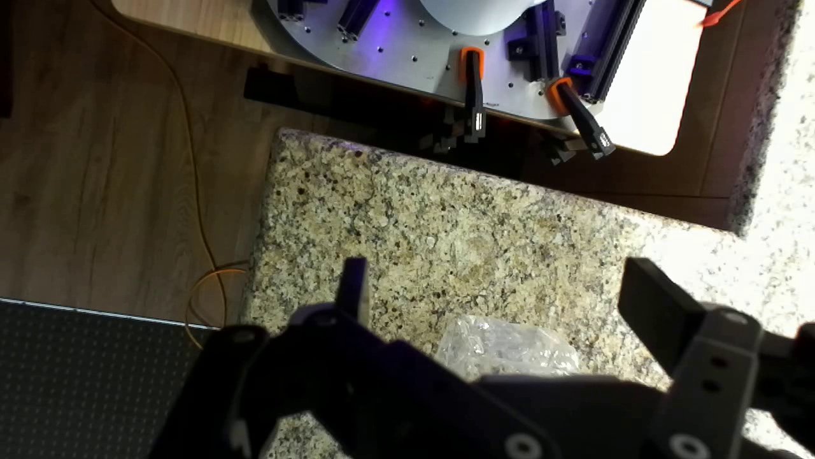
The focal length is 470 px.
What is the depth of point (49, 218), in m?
1.214
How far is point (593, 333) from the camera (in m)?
0.550
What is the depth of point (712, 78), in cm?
69.5
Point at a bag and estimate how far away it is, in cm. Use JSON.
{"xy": [509, 344], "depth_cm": 47.9}
